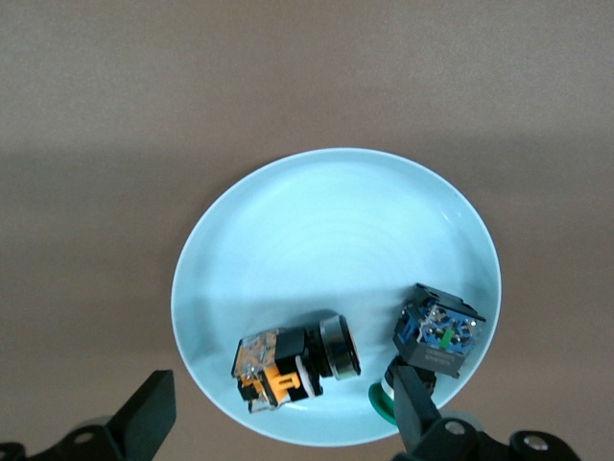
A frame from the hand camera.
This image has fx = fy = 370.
Question: Tell me how far into the scene pixel (234, 426) sits, measured from the camera.
Answer: Looks like 0.254 meters.

Question: distance camera pixel (139, 353)
Answer: 0.233 meters from the camera.

Question: What's the straight distance from pixel (139, 353) over to pixel (116, 53)?
Answer: 0.173 meters

Question: what's the gap in depth from pixel (397, 415) to pixel (116, 53)
Answer: Around 0.037 meters deeper.

Question: Which of pixel (573, 434) and pixel (176, 284) is the camera farther from?
Answer: Pixel (573, 434) is the more distant one.

